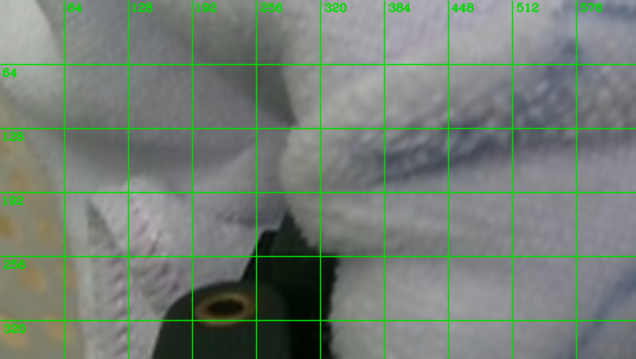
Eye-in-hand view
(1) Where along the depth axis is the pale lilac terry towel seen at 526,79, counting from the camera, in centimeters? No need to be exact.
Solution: Around 6 centimeters
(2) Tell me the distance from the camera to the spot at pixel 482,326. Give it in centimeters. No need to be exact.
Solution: Around 7 centimeters
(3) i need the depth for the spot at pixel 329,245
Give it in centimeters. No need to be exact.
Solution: Around 7 centimeters
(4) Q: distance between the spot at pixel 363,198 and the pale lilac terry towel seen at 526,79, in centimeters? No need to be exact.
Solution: Around 2 centimeters
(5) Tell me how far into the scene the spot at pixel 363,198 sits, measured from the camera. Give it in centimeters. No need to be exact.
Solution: Around 7 centimeters
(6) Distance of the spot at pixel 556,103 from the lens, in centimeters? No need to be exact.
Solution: Around 6 centimeters
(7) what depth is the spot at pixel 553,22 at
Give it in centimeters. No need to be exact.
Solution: Around 6 centimeters
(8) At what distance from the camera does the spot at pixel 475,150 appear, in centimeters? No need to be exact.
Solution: Around 7 centimeters
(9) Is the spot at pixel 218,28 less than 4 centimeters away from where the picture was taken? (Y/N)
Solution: N
